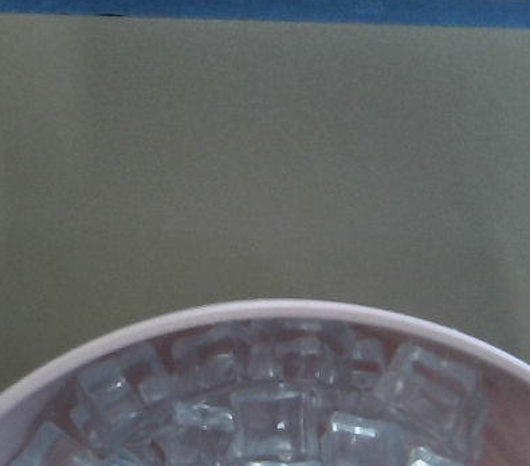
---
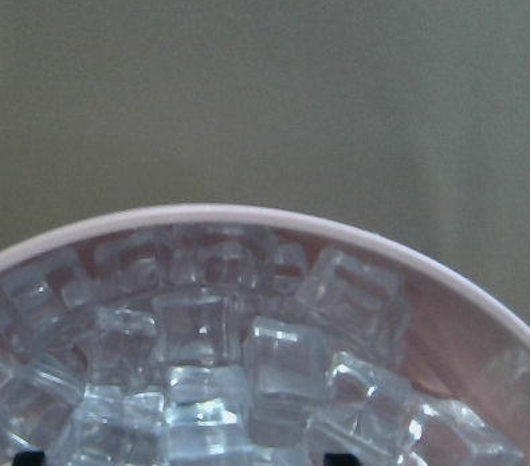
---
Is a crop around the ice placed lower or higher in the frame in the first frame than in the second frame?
Lower
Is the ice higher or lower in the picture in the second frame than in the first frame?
Higher
